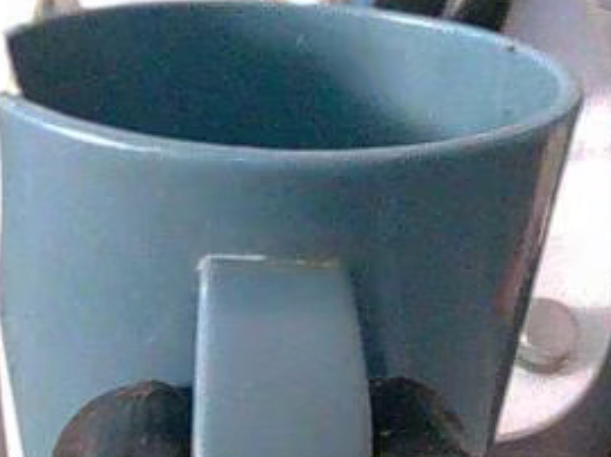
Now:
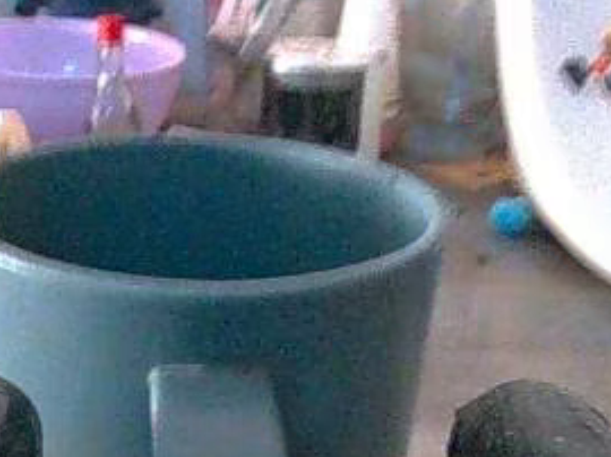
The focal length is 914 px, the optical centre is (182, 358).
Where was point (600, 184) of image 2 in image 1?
hidden
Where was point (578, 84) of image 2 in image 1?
hidden
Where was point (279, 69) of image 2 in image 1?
out of view
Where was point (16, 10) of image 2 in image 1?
out of view
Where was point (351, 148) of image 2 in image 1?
out of view
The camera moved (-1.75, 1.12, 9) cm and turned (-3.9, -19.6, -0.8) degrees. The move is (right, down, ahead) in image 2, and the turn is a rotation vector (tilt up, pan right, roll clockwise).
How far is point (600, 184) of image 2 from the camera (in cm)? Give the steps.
Same point in image 1: hidden, so can't triangulate
Depth ≈ 30.3 cm
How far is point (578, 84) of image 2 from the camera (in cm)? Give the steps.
Same point in image 1: hidden, so can't triangulate
Depth ≈ 31.4 cm
